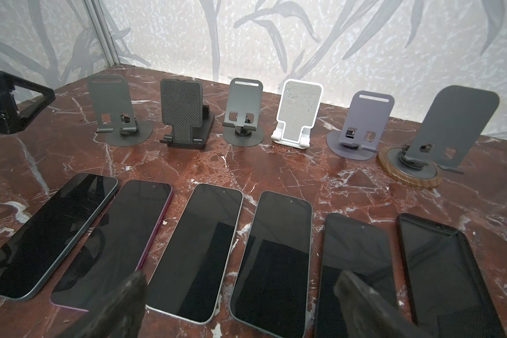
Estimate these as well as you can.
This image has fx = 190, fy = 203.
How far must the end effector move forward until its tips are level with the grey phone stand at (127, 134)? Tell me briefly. I'd say 11.5 in.
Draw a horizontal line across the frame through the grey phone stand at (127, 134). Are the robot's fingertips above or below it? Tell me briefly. The robot's fingertips appear below the grey phone stand at (127, 134) in the frame.
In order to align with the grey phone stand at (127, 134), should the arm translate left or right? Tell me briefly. I'd say left.
